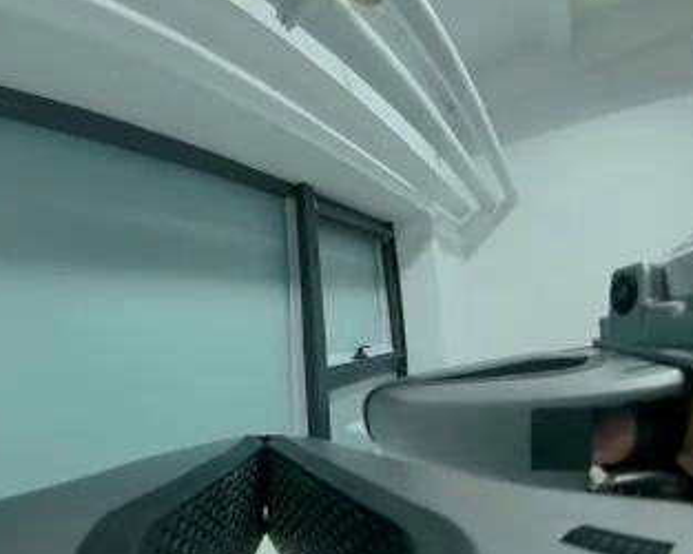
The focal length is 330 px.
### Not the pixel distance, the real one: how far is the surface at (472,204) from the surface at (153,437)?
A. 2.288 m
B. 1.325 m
A

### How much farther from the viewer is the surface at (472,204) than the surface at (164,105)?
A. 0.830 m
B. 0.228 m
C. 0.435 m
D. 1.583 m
D

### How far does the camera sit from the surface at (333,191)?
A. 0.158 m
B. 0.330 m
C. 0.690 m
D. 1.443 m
D

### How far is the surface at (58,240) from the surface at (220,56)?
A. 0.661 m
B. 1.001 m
A

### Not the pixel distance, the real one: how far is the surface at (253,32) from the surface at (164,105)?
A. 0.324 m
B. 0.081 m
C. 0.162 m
A

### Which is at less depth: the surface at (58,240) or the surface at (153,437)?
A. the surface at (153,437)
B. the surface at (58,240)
B

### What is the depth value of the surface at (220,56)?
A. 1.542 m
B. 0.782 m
B

